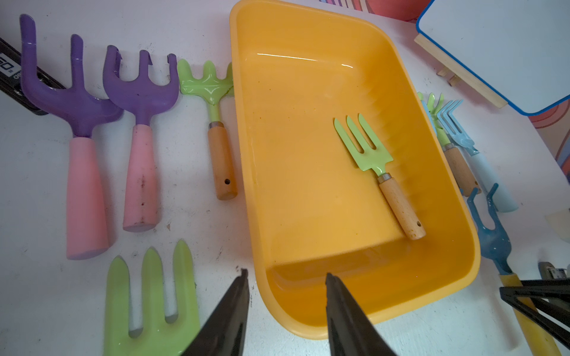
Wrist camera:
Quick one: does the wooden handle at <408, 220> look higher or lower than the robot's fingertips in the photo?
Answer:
higher
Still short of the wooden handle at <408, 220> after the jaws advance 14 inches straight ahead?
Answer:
nope
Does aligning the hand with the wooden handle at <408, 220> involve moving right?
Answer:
yep
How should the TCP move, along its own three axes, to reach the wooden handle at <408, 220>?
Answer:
right: 6.4 inches, down: 3.2 inches, forward: 5.8 inches
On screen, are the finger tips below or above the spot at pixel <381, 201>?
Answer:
below
